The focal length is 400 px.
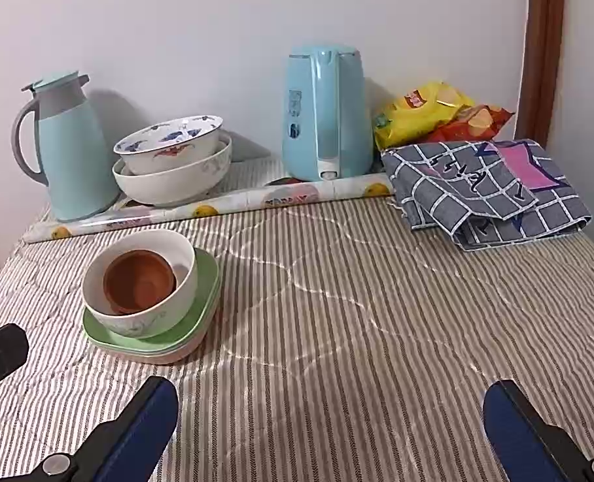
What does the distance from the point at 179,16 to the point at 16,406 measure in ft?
2.044

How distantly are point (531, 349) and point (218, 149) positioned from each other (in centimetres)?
52.7

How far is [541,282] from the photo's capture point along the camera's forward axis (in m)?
0.410

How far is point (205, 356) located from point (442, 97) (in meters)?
0.541

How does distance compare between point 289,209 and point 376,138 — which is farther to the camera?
point 376,138

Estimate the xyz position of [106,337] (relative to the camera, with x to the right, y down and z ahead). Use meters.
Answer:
(-0.192, 0.092, 0.361)

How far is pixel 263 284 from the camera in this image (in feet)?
1.486

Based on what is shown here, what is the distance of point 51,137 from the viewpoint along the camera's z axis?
1.781 ft

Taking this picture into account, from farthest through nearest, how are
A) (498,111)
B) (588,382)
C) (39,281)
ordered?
(498,111) > (39,281) > (588,382)

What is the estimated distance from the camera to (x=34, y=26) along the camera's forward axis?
0.552 meters

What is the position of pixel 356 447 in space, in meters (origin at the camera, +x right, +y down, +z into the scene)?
(0.044, 0.161, 0.284)

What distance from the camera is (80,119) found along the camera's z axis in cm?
56.3

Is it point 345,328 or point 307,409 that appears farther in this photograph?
point 345,328

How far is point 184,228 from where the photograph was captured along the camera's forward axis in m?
0.561

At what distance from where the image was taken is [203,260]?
0.427 meters

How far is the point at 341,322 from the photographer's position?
15.69 inches

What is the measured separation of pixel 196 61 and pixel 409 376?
60.3 cm

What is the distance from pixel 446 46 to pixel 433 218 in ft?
1.321

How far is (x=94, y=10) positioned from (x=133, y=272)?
51.6 centimetres

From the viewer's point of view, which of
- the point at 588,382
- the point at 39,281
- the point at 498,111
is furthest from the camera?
the point at 498,111

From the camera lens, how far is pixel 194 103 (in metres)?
0.682

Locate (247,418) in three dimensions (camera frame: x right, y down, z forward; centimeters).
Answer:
(-4.4, 14.8, 31.5)
